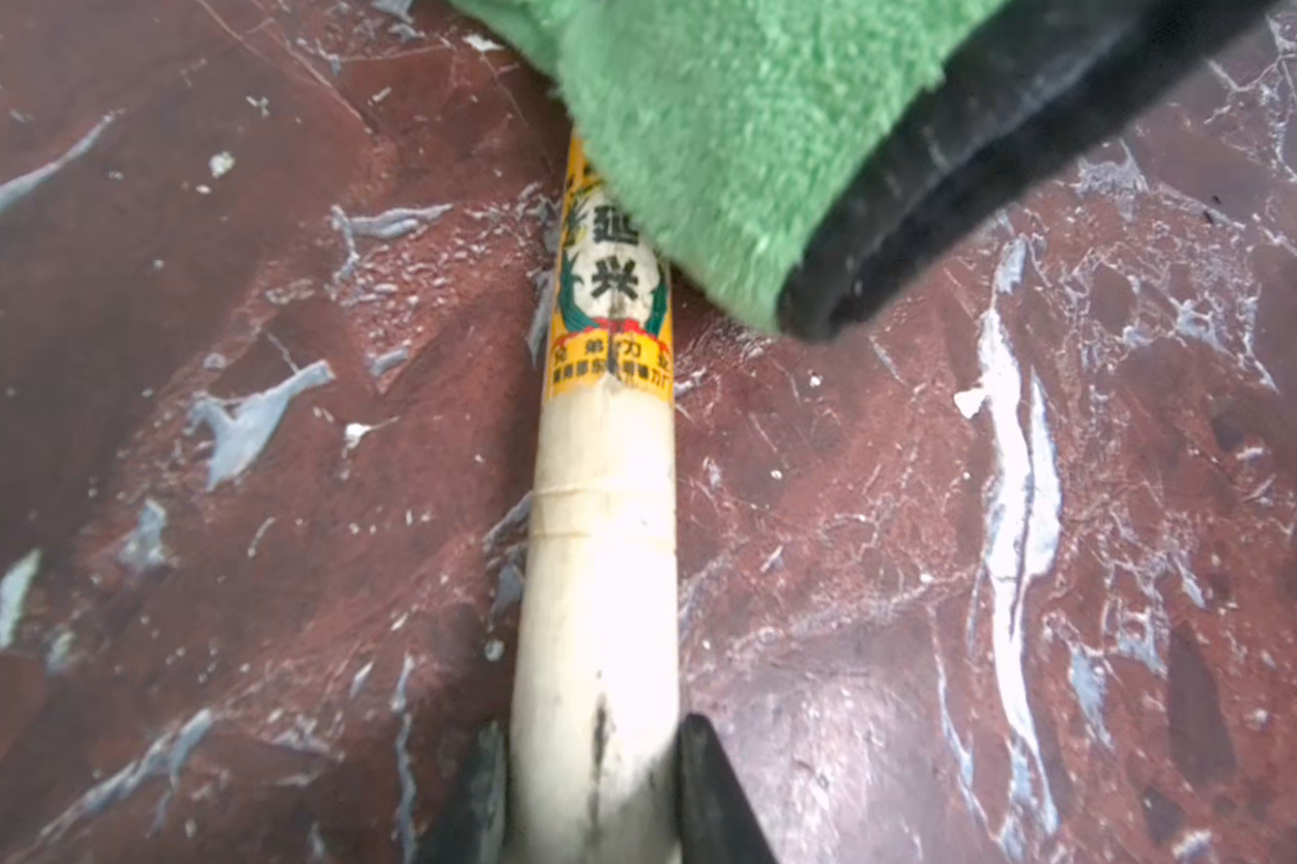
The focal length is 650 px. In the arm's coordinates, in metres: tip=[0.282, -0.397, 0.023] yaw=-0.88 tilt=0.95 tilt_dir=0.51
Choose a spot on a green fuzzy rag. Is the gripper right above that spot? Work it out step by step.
Green fuzzy rag: pixel (821, 97)
Spot straight below the gripper: (592, 742)
Gap right in the image ≈ 0.019 m
Gap up in the image ≈ 0.071 m
Image right, in the arm's axes = (cos(yaw), sin(yaw)) = (cos(-0.88), sin(-0.88)) = (0.637, -0.771)
Image up, in the arm's axes = (-sin(yaw), cos(yaw)) = (0.771, 0.637)
Move = gap right · image right + gap up · image up = 0.019 · (0.637, -0.771) + 0.071 · (0.771, 0.637) = (0.067, 0.031) m
Target = tip + move = (0.282, -0.397) + (0.067, 0.031) = (0.349, -0.366) m
Distance to move = √(0.067² + 0.031²) = 0.074 m
Lined up (within 0.02 m)? 0.074 ≥ 0.02, so no
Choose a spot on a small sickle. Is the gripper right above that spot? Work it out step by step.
Small sickle: pixel (594, 560)
Spot straight below the gripper: (592, 742)
Gap right in the image ≈ -0.004 m
Gap up in the image ≈ 0.022 m
Image right, in the arm's axes = (cos(yaw), sin(yaw)) = (cos(-0.88), sin(-0.88)) = (0.637, -0.771)
Image up, in the arm's axes = (-sin(yaw), cos(yaw)) = (0.771, 0.637)
Move = gap right · image right + gap up · image up = -0.004 · (0.637, -0.771) + 0.022 · (0.771, 0.637) = (0.014, 0.017) m
Target = tip + move = (0.282, -0.397) + (0.014, 0.017) = (0.296, -0.380) m
Distance to move = √(0.014² + 0.017²) = 0.022 m
Lined up (within 0.02 m)? 0.022 ≥ 0.02, so no
